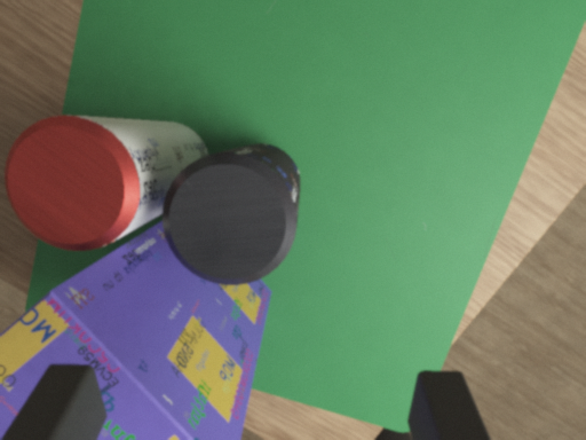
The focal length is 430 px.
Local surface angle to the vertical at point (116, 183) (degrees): 90
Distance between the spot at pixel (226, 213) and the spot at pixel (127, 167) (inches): 1.6
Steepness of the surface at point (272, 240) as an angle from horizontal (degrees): 0
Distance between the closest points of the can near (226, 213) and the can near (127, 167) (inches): 0.4
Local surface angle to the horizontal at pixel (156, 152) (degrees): 90
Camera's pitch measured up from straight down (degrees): 12
